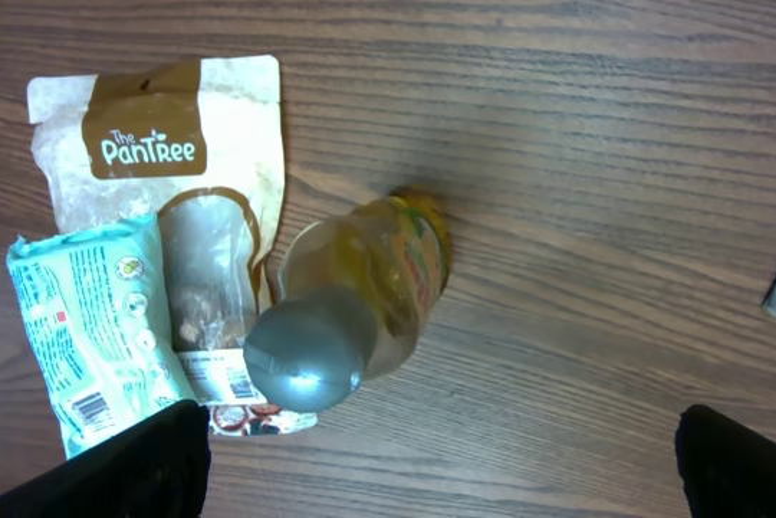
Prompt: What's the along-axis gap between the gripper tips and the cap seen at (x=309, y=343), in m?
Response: 0.025 m.

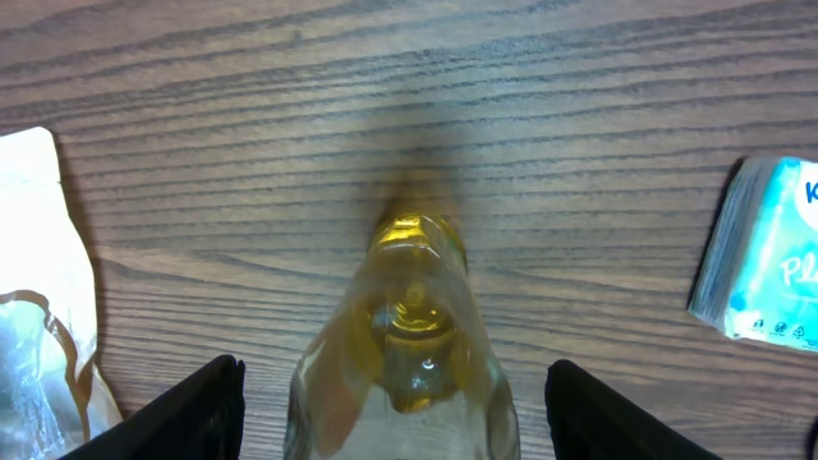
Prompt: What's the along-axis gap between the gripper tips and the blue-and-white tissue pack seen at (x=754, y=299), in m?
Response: 0.067 m.

